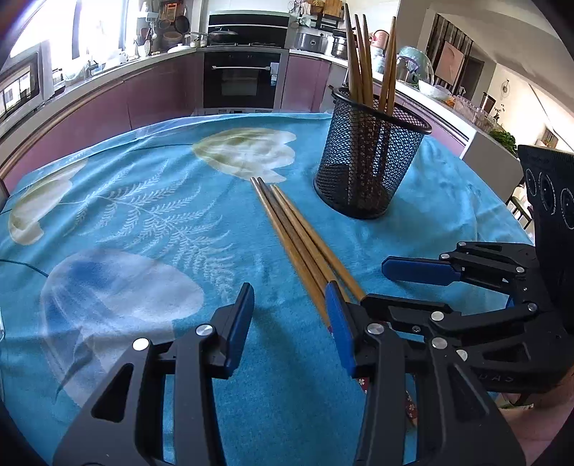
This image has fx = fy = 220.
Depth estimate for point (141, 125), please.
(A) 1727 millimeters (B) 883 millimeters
(B)
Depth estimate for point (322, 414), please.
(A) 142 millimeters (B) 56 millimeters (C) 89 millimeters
(C)
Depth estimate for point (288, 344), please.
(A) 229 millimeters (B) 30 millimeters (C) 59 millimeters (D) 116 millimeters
(D)
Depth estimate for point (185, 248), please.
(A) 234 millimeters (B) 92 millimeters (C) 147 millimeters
(C)
